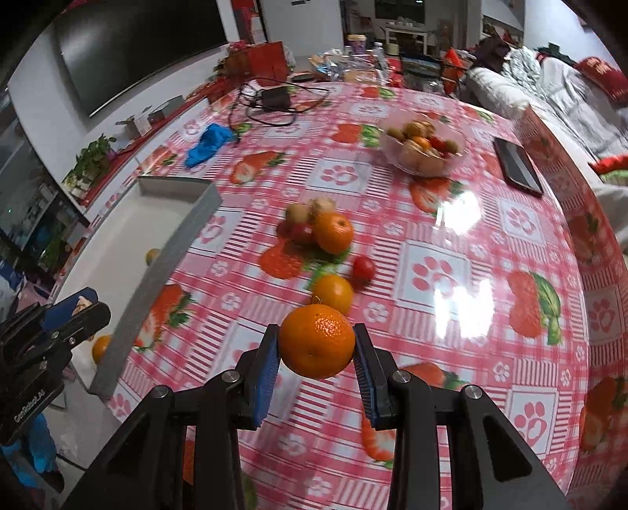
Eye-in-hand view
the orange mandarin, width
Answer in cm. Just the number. 3.3
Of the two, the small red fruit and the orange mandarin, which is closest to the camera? orange mandarin
